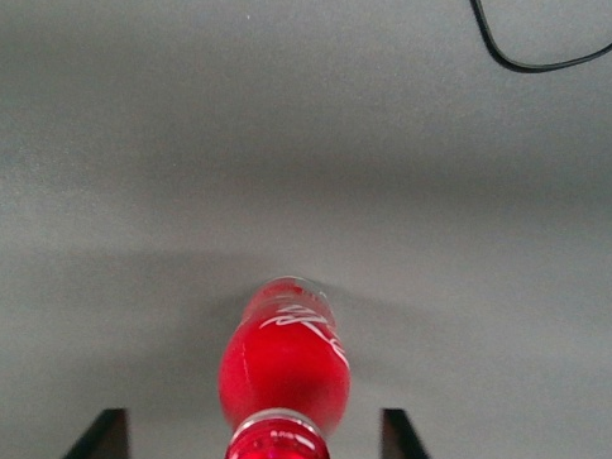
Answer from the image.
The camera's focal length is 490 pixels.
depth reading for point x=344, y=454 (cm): 28.9
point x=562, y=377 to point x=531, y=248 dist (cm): 8.0
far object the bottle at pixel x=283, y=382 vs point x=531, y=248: point x=531, y=248
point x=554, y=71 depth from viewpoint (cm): 28.0
